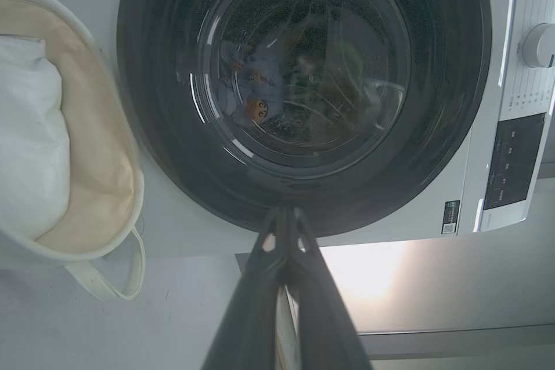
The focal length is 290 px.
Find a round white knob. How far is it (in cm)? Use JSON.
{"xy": [543, 43], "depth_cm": 39.6}
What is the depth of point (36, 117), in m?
0.41
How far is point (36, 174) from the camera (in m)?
0.40
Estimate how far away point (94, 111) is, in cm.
43.7
